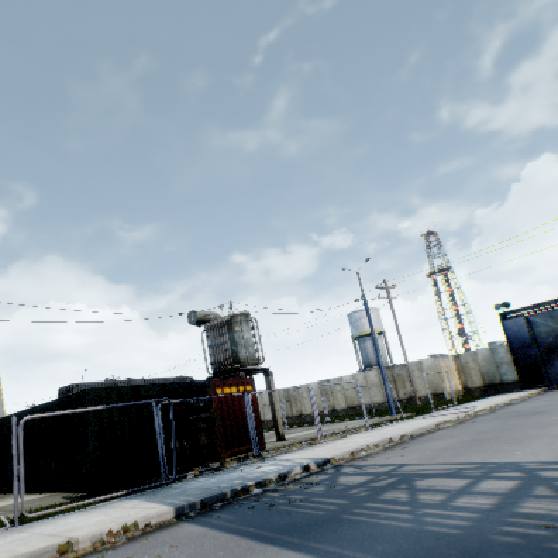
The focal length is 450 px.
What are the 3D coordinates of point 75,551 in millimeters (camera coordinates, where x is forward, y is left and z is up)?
(6228, 3128, -4194)

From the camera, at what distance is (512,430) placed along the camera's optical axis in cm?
1395

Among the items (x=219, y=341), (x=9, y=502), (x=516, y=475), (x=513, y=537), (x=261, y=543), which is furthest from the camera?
(x=219, y=341)

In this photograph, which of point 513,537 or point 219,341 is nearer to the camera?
point 513,537

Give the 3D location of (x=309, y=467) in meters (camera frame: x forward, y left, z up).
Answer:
(11.38, -0.67, -4.85)

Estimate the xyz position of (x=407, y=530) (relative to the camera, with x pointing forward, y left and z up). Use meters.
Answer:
(5.42, -1.47, -3.01)

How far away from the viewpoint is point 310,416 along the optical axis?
142ft

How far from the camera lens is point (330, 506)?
720cm

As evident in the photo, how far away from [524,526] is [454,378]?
36.0 metres

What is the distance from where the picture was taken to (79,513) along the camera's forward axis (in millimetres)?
8697

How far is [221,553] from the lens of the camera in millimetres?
5396

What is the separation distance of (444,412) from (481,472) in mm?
17741

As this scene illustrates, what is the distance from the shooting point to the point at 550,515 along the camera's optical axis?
5.37 metres

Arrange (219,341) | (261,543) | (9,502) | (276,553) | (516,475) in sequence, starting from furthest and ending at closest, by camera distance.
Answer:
(219,341)
(9,502)
(516,475)
(261,543)
(276,553)

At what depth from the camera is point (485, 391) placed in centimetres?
3813

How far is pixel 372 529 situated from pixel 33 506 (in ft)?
32.5

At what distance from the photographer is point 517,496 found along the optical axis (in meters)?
6.35

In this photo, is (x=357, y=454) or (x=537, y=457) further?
(x=357, y=454)

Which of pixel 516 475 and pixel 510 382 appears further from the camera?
pixel 510 382

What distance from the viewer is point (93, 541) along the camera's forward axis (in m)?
6.54

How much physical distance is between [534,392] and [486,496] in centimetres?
2996

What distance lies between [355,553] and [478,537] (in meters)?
1.26

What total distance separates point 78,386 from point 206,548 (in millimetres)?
30361
